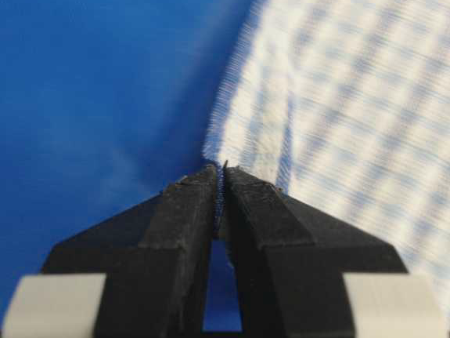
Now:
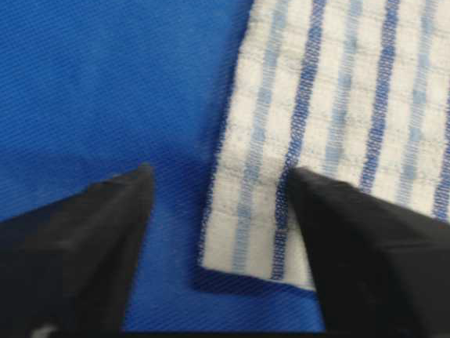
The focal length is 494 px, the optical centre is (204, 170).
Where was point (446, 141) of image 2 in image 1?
out of view
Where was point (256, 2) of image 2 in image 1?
out of view
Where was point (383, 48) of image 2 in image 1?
out of view
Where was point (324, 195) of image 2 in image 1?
on the gripper
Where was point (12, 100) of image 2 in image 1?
hidden
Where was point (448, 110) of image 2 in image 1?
out of view
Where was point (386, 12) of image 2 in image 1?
out of view
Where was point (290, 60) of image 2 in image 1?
out of view
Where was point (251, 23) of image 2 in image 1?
out of view
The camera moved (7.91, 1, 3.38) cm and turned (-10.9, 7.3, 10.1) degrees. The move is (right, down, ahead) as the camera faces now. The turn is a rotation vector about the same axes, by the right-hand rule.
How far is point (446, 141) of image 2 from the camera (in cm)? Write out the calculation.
In image 1: out of view, so can't triangulate
Depth ~ 17.1 cm
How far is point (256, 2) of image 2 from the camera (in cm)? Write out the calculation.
In image 1: out of view, so can't triangulate
Depth ~ 16.6 cm
